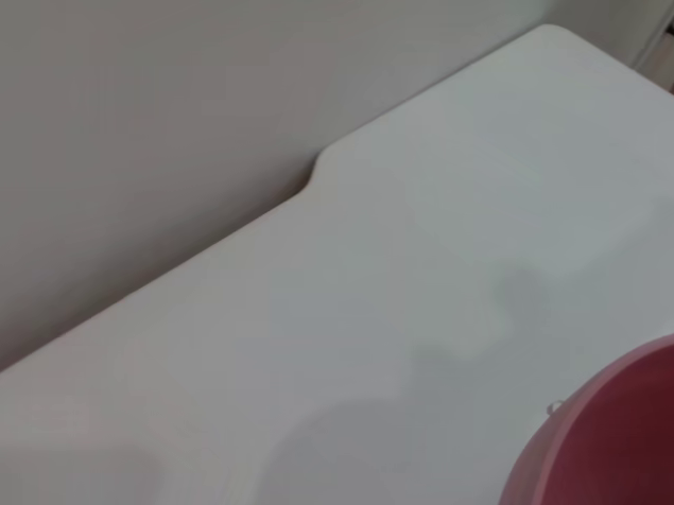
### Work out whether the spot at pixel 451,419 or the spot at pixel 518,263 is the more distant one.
the spot at pixel 518,263

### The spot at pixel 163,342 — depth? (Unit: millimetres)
387 millimetres

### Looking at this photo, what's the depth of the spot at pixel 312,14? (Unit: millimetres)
393 millimetres

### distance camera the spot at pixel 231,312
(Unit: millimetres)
410 millimetres

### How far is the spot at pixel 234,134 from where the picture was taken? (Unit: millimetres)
413 millimetres

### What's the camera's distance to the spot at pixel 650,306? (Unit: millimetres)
484 millimetres

